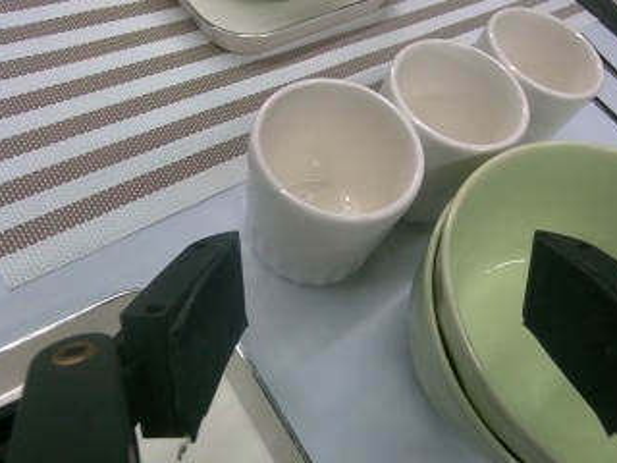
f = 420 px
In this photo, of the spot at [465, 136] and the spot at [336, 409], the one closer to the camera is the spot at [336, 409].
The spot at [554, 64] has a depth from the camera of 0.217 m.
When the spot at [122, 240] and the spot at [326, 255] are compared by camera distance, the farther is the spot at [122, 240].
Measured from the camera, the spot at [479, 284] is 0.173 m away.
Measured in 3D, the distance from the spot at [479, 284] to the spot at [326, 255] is 0.068 m.
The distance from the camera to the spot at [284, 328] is 0.182 m.
